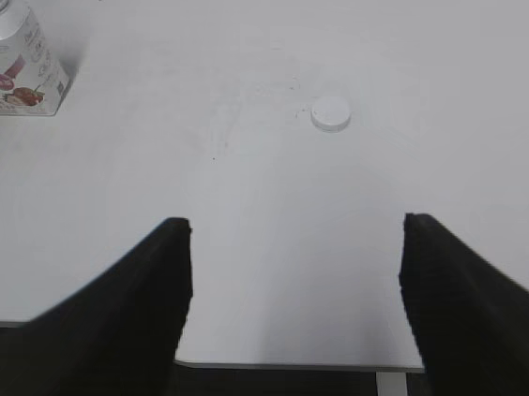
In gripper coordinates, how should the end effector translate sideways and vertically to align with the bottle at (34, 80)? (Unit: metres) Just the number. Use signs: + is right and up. [-0.229, -0.038]
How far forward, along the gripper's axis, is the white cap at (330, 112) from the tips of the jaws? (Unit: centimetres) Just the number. 32.1
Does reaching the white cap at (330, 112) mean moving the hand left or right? right
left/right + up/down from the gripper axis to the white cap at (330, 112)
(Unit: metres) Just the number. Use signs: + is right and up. [0.038, -0.074]
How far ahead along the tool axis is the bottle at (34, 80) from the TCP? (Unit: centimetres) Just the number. 31.1
